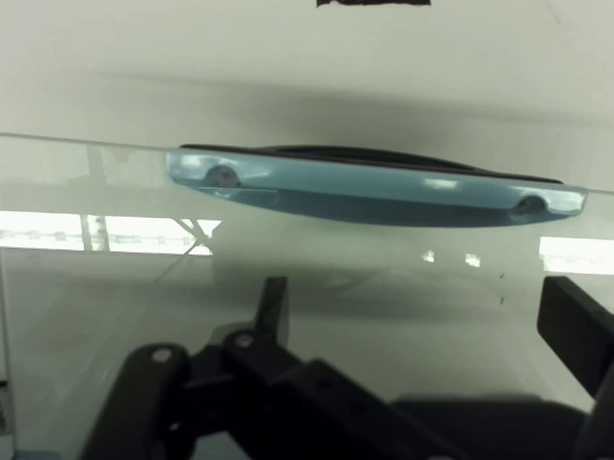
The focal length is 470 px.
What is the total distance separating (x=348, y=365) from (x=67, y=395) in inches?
5.28

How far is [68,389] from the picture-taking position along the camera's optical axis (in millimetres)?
226

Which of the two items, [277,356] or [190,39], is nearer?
[277,356]

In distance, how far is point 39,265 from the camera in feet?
0.70

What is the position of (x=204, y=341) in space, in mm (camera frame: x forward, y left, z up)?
(224, 48, -53)

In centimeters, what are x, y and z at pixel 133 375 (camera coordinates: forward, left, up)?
(10.2, 3.7, -3.1)

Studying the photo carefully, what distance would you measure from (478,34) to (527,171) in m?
0.07

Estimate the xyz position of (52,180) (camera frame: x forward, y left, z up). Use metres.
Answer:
(0.208, 0.110, 0.021)

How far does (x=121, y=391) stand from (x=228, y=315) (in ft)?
0.41

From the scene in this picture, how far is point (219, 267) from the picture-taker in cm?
21.7

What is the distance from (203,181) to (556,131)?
0.533ft

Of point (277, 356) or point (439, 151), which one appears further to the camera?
point (439, 151)

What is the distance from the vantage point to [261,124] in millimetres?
211

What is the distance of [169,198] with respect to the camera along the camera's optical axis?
0.688 feet

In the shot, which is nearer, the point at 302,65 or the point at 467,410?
the point at 467,410

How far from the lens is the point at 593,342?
0.411 feet

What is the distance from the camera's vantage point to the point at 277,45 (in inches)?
8.12

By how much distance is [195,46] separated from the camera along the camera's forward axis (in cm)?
20.6

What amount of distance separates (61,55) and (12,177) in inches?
2.22

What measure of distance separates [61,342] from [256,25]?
16.9cm

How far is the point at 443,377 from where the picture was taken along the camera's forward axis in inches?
9.13
